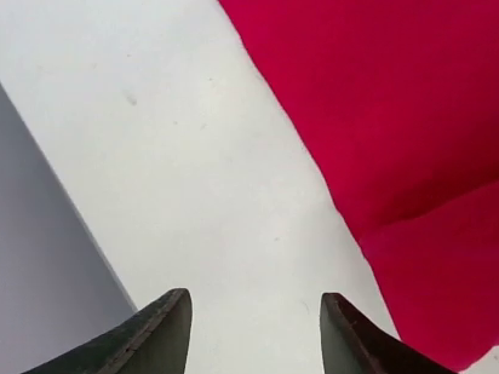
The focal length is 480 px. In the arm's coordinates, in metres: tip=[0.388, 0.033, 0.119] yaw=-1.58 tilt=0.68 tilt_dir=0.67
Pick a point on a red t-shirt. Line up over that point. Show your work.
Red t-shirt: at (472, 128)
Going straight down, the gripper lands at: (357, 212)
Offset right in the picture ≈ 0.048 m
Offset up in the picture ≈ 0.044 m
Picture right, in the arm's axes = (cos(yaw), sin(yaw)) = (cos(-1.58), sin(-1.58)) = (-0.009, -1.000)
Picture up, in the arm's axes = (-sin(yaw), cos(yaw)) = (1.000, -0.009)
Move = offset right × picture right + offset up × picture up = 0.048 × (-0.009, -1.000) + 0.044 × (1.000, -0.009) = (0.044, -0.048) m
Goal = tip + move = (0.388, 0.033) + (0.044, -0.048) = (0.432, -0.015) m
Length of the move = √(0.044² + (-0.048)²) = 0.065 m
Lined up already (within 0.02 m)? 0.065 ≥ 0.02, so no
